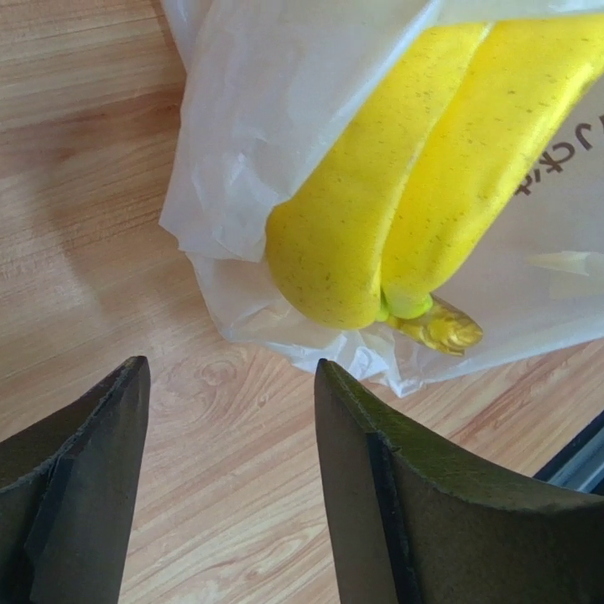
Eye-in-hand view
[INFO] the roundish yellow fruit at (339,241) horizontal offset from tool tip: right 2.5 centimetres
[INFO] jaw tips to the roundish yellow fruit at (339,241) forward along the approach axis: 1.2 centimetres
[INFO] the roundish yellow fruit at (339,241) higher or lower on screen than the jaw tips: higher
